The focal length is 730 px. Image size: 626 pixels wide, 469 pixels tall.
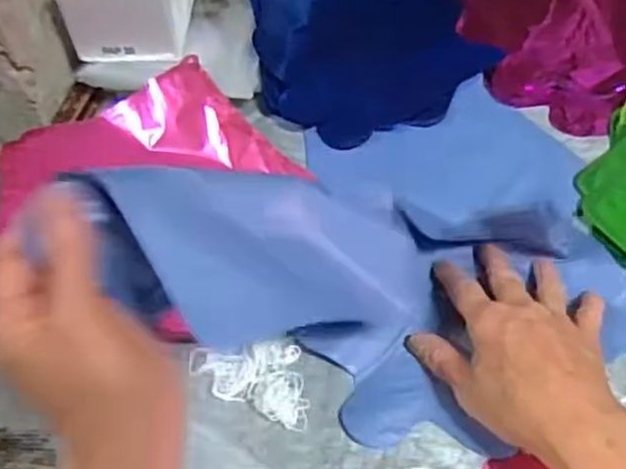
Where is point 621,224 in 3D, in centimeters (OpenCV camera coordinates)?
(22.8, -0.7, 54.2)

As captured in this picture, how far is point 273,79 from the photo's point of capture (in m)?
0.634

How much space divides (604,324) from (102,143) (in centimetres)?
41.5

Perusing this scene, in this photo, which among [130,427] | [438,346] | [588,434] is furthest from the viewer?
[438,346]

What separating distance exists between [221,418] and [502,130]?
33.7 centimetres

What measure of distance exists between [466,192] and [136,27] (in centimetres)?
30.8

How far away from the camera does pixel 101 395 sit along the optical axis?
0.328 meters

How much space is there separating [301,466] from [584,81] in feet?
1.382

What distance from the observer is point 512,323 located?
43.2 cm

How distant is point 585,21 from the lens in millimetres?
692

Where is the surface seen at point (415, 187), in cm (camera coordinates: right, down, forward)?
(8.3, -3.8, 59.5)

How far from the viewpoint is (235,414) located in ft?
1.529

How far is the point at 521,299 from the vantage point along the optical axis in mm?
459

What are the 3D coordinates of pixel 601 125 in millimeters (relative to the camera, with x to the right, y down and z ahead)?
(245, -93, 623)

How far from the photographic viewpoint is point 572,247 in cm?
53.0

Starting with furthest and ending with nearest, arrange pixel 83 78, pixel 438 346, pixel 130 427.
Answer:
pixel 83 78 > pixel 438 346 > pixel 130 427

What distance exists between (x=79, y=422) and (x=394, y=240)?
23.6cm

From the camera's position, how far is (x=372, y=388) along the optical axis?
47.6 centimetres

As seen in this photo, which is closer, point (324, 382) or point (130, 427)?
point (130, 427)

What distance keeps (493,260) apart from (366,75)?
228 millimetres

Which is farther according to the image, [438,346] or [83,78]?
[83,78]

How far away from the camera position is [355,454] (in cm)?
44.9
